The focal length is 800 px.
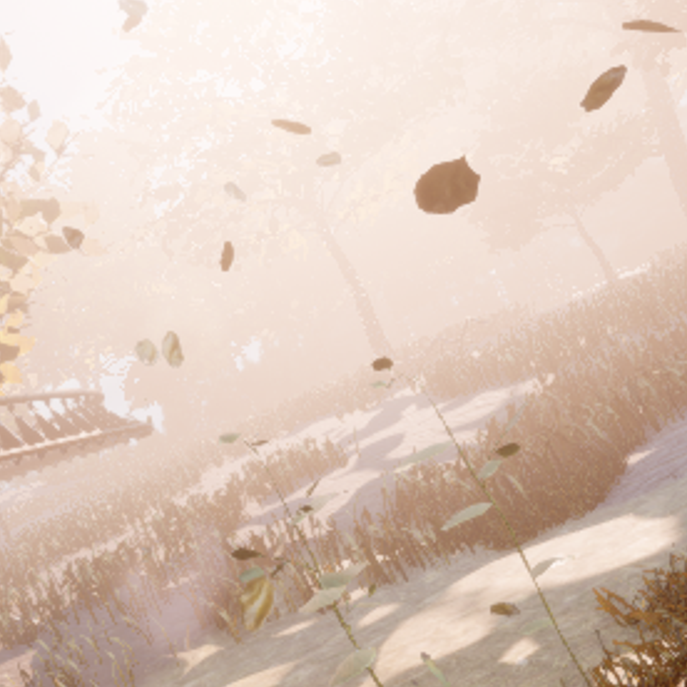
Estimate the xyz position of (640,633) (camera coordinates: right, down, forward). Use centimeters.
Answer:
(234, 239, 686)

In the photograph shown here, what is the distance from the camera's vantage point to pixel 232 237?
1945 inches

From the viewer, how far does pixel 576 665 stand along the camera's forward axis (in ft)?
24.3

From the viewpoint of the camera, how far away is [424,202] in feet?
13.9

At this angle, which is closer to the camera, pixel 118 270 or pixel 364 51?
pixel 364 51

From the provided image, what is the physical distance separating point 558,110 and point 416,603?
128 ft

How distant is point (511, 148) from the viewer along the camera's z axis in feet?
159

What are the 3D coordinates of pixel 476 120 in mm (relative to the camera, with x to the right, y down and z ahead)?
(9611, -17123, 68972)

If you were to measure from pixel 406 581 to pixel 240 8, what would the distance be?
36.3 m

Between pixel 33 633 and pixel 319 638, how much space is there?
10954 mm

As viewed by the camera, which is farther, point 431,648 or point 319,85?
point 319,85

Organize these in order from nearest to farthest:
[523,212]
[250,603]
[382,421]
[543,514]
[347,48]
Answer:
[250,603] → [543,514] → [382,421] → [347,48] → [523,212]

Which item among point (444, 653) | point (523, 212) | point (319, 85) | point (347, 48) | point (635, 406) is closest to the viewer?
point (444, 653)

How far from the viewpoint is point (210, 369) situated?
248 ft

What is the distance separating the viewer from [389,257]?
238 ft

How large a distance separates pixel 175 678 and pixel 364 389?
2481cm

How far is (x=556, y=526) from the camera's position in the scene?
43.8 ft

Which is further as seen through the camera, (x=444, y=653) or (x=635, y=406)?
(x=635, y=406)

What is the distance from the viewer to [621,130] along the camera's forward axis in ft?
155

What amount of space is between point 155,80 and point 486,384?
25398 millimetres

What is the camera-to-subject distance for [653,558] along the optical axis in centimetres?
952

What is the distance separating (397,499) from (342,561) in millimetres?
2635

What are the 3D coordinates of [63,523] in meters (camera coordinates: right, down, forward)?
(-13.98, 9.01, 37.21)
